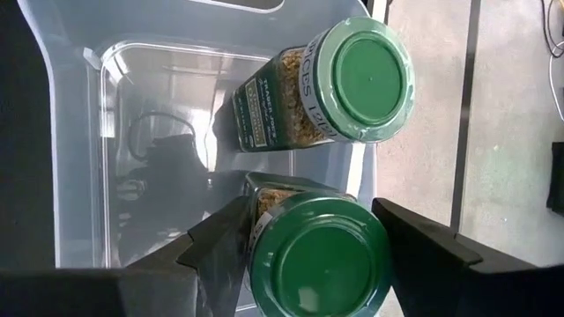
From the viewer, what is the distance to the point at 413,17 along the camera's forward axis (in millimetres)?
258

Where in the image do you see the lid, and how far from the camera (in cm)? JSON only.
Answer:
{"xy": [322, 268], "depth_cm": 7.9}

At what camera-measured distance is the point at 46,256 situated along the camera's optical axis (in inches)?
6.04

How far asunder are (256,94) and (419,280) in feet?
0.33

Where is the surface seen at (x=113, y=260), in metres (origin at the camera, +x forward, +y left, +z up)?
(0.164, 0.099, -0.056)

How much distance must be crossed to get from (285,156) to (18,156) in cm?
15.2

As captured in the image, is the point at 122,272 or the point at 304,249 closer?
the point at 122,272

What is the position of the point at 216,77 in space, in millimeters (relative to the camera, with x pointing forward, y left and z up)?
(186, 45, 55)

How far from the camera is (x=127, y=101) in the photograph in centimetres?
16.8

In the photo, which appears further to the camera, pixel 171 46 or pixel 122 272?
pixel 171 46

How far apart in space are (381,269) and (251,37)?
17.1 cm

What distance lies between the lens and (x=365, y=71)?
91 millimetres

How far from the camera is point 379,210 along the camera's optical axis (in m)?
0.10

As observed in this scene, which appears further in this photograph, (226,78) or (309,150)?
(309,150)

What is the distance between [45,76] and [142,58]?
0.164 ft

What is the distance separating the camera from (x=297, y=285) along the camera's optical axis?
0.08 metres

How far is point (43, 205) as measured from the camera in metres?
0.15

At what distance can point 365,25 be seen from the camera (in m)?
0.09
